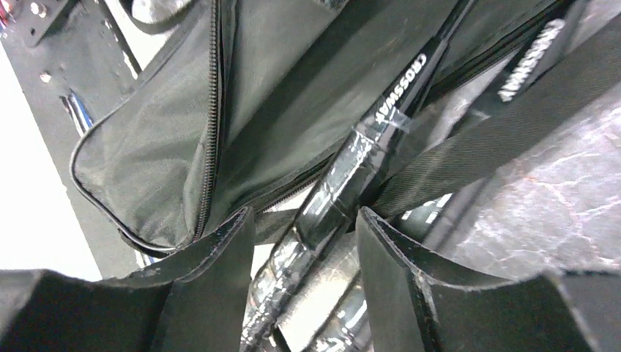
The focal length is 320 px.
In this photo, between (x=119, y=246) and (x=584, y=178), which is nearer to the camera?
(x=584, y=178)

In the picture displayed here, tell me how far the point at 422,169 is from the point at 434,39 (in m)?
0.055

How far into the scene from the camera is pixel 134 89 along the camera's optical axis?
0.731 ft

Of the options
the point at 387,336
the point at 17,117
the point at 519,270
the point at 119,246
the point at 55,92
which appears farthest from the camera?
the point at 17,117

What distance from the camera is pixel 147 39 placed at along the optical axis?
0.753 feet

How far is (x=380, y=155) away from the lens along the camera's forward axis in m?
0.135

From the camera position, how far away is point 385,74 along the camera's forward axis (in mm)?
162

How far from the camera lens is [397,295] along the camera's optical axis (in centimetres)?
7.8

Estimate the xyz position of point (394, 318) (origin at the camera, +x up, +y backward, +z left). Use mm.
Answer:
(-37, -82, -22)

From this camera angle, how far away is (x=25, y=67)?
27.9 cm

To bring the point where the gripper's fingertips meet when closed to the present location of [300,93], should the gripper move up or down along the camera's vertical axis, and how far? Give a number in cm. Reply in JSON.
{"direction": "up", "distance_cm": 6.4}

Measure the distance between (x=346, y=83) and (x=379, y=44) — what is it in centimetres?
2.6

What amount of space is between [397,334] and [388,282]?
0.042 feet

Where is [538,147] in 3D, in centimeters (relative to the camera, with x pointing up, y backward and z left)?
(1.3, -14.0, -10.3)

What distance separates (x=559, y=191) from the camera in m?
0.138

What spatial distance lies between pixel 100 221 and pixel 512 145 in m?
0.275

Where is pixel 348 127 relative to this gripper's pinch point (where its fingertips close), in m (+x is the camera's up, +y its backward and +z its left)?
(0.044, -0.023, -0.023)

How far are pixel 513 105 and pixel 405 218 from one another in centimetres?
6.7

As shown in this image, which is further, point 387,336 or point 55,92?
point 55,92

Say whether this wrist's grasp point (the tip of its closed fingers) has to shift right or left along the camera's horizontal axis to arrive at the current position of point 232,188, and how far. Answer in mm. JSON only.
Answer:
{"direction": "left", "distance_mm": 46}

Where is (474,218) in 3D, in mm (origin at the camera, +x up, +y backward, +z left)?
(-20, -150, -79)

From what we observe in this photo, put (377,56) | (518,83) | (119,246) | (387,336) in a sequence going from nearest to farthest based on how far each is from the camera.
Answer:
(387,336) < (518,83) < (377,56) < (119,246)

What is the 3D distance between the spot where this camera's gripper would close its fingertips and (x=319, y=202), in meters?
0.009

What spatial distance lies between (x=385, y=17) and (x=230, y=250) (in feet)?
0.459

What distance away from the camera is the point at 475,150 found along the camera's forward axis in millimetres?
122

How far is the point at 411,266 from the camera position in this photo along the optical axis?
0.260ft

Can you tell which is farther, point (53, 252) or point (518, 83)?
point (53, 252)
